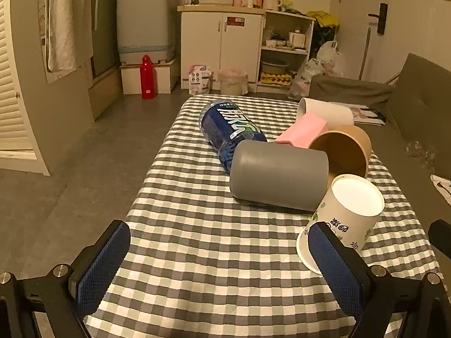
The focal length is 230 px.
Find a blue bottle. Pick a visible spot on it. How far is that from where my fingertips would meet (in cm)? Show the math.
Where the fingertips would meet: at (218, 218), depth ≈ 13.1 cm
Blue bottle: at (231, 132), depth ≈ 27.3 cm
Ahead = object depth − fingertip depth = 27.3 − 13.1 = 14.2 cm
Right of the fingertips ≈ 1.5 cm
Down from the fingertips ≈ -6.7 cm
Straight-line distance = √(ahead² + right² + down²) = √(14.2² + 1.5² + (-6.7)²) = 15.8 cm
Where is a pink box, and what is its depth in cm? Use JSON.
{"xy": [301, 130], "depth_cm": 30.7}
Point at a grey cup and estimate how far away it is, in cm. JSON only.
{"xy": [279, 176], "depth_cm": 22.6}
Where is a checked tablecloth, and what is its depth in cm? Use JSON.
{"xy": [212, 261], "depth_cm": 19.9}
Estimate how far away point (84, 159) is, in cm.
113.6
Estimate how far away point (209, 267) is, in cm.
19.4
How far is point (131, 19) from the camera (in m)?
1.55
